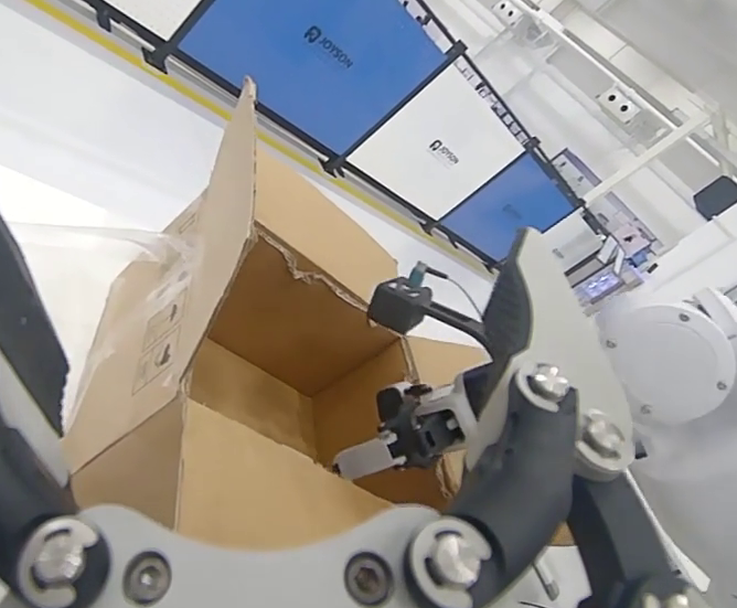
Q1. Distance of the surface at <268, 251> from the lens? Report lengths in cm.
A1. That's 55.8 centimeters.

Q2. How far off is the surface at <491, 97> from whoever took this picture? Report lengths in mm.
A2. 3580 millimeters, roughly.

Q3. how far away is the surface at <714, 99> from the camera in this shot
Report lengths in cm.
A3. Looks like 837.2 centimeters.

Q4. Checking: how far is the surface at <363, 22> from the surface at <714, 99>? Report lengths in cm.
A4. approx 785.6 centimeters

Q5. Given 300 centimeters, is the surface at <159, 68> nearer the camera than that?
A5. yep

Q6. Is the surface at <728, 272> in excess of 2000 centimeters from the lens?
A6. nope

